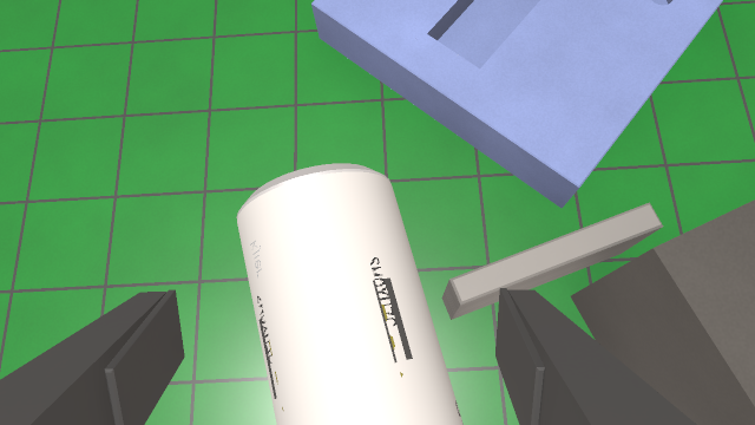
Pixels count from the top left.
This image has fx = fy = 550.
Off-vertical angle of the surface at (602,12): 90°
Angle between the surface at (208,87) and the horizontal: 0°
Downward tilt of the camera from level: 72°
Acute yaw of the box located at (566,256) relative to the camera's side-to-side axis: 21°
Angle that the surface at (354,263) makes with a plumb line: 72°
